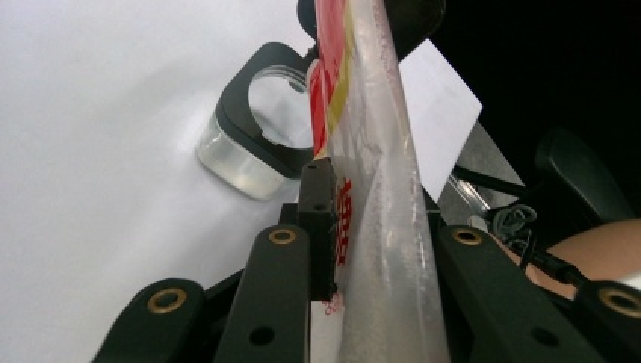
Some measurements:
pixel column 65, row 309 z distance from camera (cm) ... 18.8
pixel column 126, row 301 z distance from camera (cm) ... 20.3
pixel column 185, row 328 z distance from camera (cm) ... 5.4
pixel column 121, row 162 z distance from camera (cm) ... 22.2
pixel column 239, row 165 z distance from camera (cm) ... 25.5
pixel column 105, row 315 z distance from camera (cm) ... 19.6
